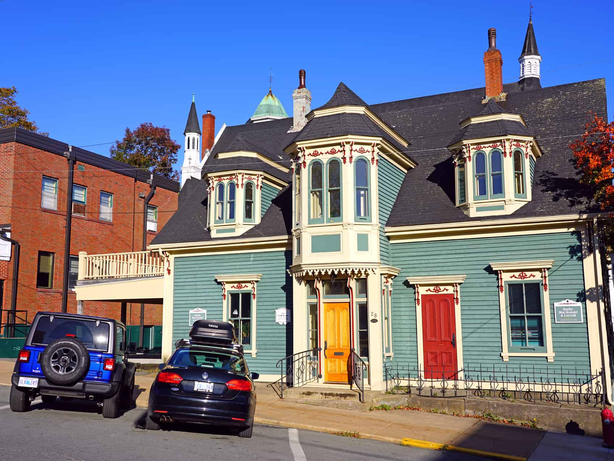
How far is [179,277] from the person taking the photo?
2005 cm

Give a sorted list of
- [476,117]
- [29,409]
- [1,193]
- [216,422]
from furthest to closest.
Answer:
[1,193], [476,117], [29,409], [216,422]

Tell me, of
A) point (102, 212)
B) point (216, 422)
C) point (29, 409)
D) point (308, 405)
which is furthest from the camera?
point (102, 212)

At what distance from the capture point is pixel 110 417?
11.4 m

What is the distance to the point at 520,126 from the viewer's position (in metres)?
17.0

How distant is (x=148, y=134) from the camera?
158 ft

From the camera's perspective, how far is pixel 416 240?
17151 millimetres

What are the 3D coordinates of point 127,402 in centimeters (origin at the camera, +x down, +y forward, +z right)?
(371, 1282, -387)

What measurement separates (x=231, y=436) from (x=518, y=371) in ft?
27.5

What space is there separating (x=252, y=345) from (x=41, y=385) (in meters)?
8.42

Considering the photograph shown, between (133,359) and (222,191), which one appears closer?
(222,191)

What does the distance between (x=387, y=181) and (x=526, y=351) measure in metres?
6.10

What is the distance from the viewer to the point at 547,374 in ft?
49.2

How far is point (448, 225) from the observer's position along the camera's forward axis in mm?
16513

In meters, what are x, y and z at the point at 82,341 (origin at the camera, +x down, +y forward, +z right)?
(2.12, 11.37, -4.28)

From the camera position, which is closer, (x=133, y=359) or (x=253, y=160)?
(x=253, y=160)

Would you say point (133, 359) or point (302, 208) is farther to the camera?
point (133, 359)

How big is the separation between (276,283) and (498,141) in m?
7.72

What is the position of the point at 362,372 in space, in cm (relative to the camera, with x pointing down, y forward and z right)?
(348, 1465, 137)

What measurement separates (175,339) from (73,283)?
35.0ft

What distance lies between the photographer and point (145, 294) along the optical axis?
21465 mm

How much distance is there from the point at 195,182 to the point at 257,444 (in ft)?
53.8

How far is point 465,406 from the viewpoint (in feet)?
47.2
